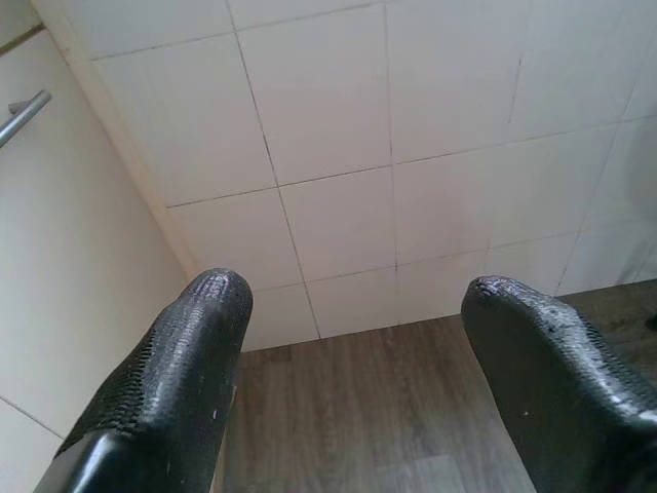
Between point x=357, y=318 and point x=604, y=180, which is nearer the lens? Point x=604, y=180
i need the depth for point x=419, y=341
Roughly is fine. 963 millimetres
Distance of point x=604, y=180 relative to point x=357, y=318? Roughly is fine. 569 millimetres
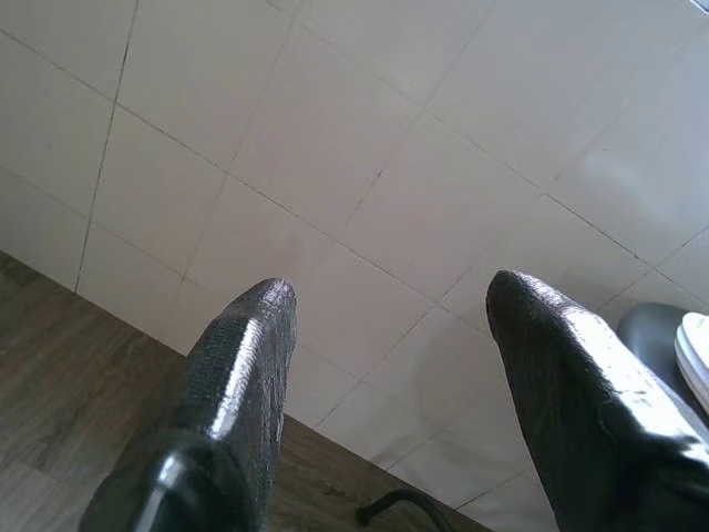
Between point x=29, y=340 and point x=661, y=280, which is nearer the lens? Point x=661, y=280
i need the depth for point x=18, y=447
Roughly is fine. 689 millimetres
Distance of point x=18, y=447 relative to point x=115, y=399? Roughly is fine. 153 millimetres
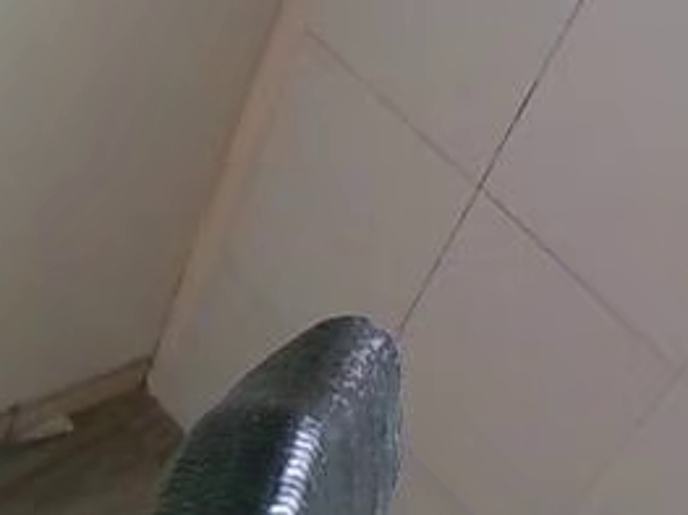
Between point x=613, y=228 and point x=448, y=260, which is nearer the lens? Point x=613, y=228
i need the depth for point x=351, y=401
Roughly is fine. 82 millimetres
Distance of point x=351, y=401 relative to point x=435, y=30? Roughly is fine. 697 millimetres
